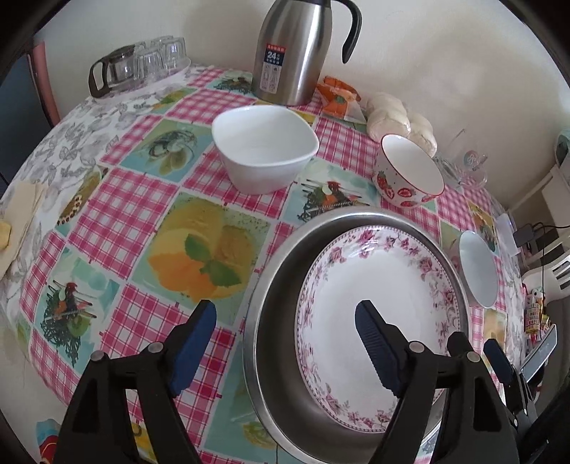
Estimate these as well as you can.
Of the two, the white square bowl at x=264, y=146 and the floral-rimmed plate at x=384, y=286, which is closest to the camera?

the floral-rimmed plate

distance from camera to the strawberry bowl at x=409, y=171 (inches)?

11.5in

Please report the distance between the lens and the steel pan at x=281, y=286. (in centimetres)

15.1cm

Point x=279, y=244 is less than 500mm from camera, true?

yep

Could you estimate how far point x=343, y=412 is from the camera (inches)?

4.8in

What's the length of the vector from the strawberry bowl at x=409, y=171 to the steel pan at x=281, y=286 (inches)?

11.3in

